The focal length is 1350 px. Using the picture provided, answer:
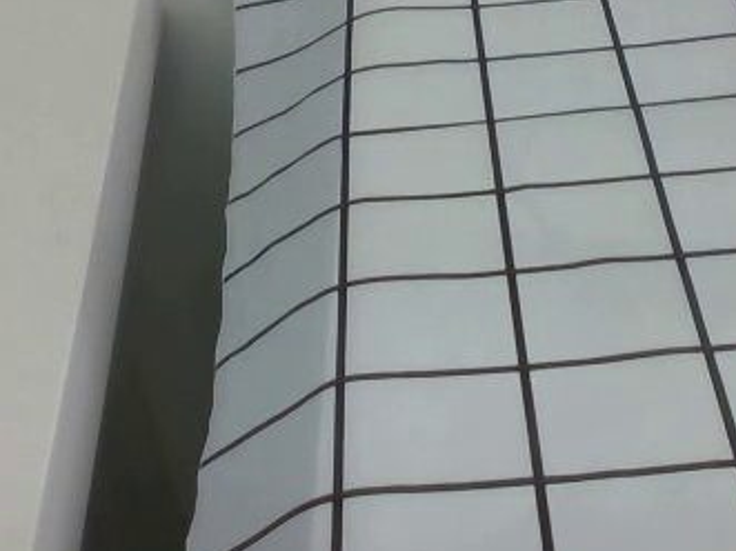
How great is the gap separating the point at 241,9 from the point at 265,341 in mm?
208

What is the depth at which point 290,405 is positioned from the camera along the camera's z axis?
0.378 m

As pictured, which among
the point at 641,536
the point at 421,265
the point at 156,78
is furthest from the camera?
the point at 156,78

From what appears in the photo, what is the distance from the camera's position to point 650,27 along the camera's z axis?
0.511 meters

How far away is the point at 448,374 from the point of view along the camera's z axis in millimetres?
377

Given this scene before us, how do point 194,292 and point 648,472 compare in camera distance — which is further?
point 194,292

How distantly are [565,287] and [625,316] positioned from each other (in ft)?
0.072

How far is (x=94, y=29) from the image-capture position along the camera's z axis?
1.831 feet

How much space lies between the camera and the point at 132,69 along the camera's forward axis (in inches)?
21.21

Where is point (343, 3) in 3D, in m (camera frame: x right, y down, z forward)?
(-0.010, -0.111, 0.556)

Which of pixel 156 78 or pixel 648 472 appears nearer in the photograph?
pixel 648 472

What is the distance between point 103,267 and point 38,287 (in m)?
0.024

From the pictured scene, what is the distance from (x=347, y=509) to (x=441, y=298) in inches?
3.30

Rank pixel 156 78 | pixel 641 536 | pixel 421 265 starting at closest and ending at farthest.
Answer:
1. pixel 641 536
2. pixel 421 265
3. pixel 156 78

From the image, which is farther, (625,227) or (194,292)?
(194,292)

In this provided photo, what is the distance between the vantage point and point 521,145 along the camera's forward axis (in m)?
0.461

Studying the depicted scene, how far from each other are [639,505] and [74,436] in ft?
0.526

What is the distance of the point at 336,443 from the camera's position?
1.188 ft

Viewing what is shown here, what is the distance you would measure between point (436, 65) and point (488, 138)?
0.055 m

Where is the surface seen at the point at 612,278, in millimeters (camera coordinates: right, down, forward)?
(73, 1, 400)

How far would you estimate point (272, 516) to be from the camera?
1.140 feet

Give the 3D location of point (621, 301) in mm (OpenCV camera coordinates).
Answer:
(74, 8, 392)

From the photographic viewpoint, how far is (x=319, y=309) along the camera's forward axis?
1.333ft
